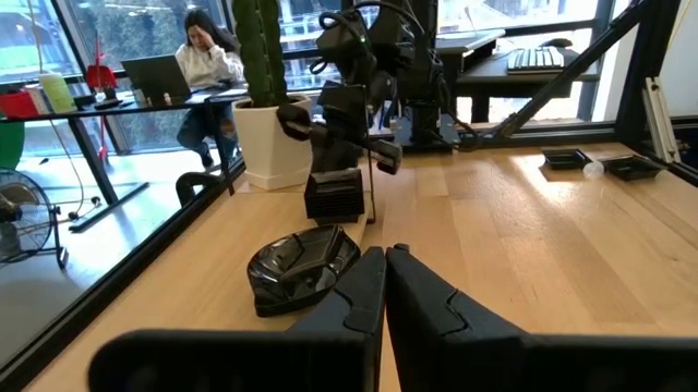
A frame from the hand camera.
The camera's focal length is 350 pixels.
Identify whichever of the spot at [157, 307] and the spot at [445, 213] lies farther from the camera. Reply in plain English. -> The spot at [445, 213] lies farther out.
Identify whichever of the spot at [239, 19] and the spot at [46, 234] lies farther from the camera. Reply in plain English. -> The spot at [46, 234] lies farther out.
Identify whichever of the spot at [664, 302] and the spot at [669, 245] lies farther from the camera. Reply in plain English. -> The spot at [669, 245] lies farther out.
I'd like to know the distance between the spot at [664, 302] and the spot at [669, 245]. Reply in plain English. -> That's roughly 4 inches.
Could you estimate how far the spot at [393, 193] is from the camera? Reply in plain English. -> It's 22 inches away.
